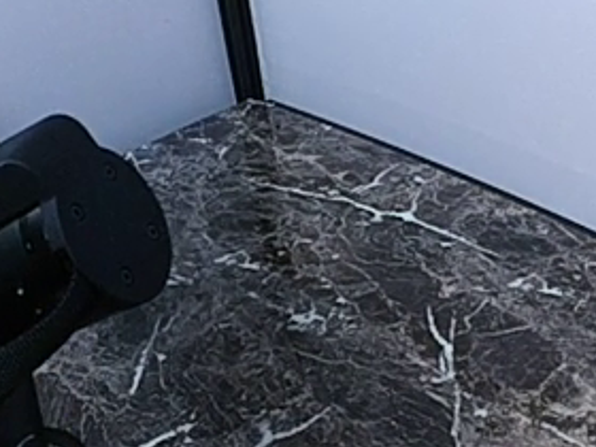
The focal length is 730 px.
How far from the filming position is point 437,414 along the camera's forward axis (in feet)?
1.495

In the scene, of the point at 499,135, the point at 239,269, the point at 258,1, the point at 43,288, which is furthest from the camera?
the point at 258,1

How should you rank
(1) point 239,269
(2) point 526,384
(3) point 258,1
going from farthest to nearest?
(3) point 258,1, (1) point 239,269, (2) point 526,384

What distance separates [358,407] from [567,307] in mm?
185

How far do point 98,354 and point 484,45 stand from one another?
44.0 centimetres

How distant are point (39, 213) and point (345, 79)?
658mm

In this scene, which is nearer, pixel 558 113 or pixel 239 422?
pixel 239 422

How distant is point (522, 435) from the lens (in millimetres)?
430

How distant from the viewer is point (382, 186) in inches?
28.18

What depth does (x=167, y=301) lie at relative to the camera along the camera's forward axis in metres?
0.596

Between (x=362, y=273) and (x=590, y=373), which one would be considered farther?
(x=362, y=273)

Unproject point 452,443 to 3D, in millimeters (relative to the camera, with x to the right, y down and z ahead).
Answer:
(97, 135, 433)

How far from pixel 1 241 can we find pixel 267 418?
0.283 metres

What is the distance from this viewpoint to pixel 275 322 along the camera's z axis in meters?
0.555

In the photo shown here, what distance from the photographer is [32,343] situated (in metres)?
0.230

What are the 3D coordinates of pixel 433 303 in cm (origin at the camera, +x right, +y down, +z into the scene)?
(10.4, 6.0, 55.1)

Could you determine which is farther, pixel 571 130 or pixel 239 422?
pixel 571 130

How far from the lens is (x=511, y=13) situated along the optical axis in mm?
619

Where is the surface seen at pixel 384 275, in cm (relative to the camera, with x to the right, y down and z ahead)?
(7.0, 4.2, 58.9)

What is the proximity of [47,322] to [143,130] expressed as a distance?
726 mm

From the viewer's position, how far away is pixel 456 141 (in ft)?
2.420

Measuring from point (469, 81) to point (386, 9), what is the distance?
0.123 metres

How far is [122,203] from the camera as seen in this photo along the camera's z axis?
24.4 centimetres
